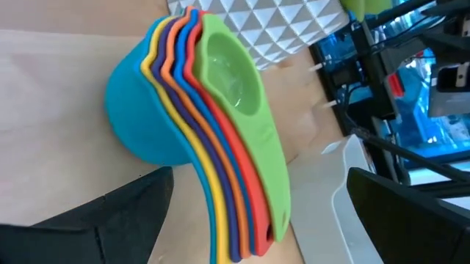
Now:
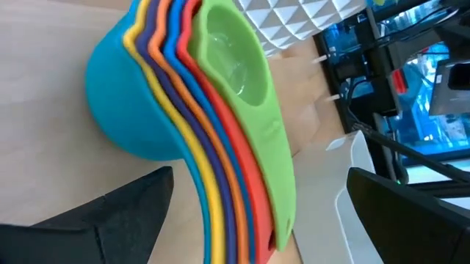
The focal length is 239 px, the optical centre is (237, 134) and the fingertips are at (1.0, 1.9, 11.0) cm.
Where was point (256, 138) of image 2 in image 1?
[251, 143]
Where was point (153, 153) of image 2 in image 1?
[165, 160]
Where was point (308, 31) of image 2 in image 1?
[297, 46]
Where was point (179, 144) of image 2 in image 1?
[188, 151]
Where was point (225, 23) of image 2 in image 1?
[222, 47]
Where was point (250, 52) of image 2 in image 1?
[245, 70]
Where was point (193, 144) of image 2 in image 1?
[199, 150]
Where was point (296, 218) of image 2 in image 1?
[292, 213]
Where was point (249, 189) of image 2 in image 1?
[247, 187]
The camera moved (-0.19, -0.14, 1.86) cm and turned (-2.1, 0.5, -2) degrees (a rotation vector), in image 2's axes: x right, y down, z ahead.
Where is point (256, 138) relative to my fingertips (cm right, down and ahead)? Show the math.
Match in image 1: (251, 143)
Lens distortion: small
Without the rotation = (251, 143) rotated by (2.1, -0.5, 2) degrees = (249, 135)
Disparity in x = 249 - 256 = -7 px, too small to triangulate
Depth ~ 10.3 cm
Right of the camera = (x - centre x) * depth / focal length = (256 - 237) * 10.3 / 239 = 0.8 cm
Down from the camera = (y - centre y) * depth / focal length = (138 - 134) * 10.3 / 239 = 0.2 cm
Offset = (right, down, depth) - fingertips = (0.8, 0.2, 10.3) - (1.0, 1.9, 11.0) = (-0.2, -1.7, -0.7) cm
Would the fingertips close on that exact spot? no
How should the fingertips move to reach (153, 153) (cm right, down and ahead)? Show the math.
Match in image 1: (165, 160)
Lens distortion: small
Without the rotation = (165, 160) rotated by (2.1, -0.5, 2) degrees = (162, 149)
Disparity in x = 162 - 153 = 9 px, too small to triangulate
Depth ~ 11.6 cm
Right of the camera = (x - centre x) * depth / focal length = (153 - 237) * 11.6 / 239 = -4.1 cm
Down from the camera = (y - centre y) * depth / focal length = (153 - 134) * 11.6 / 239 = 0.9 cm
Offset = (right, down, depth) - fingertips = (-4.1, 0.9, 11.6) - (1.0, 1.9, 11.0) = (-5.1, -1.0, 0.6) cm
Would the fingertips close on that exact spot? no
